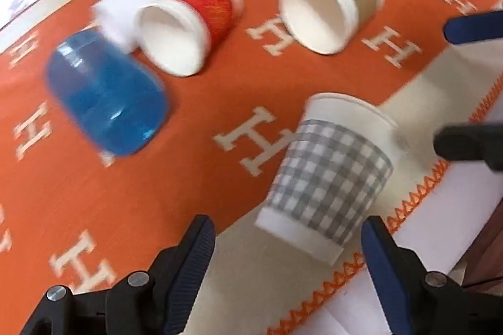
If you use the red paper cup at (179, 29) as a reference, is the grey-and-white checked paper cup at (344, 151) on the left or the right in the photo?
right
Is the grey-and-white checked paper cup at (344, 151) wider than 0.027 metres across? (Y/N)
Y
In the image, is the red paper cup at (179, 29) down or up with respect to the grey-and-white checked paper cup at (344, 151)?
up
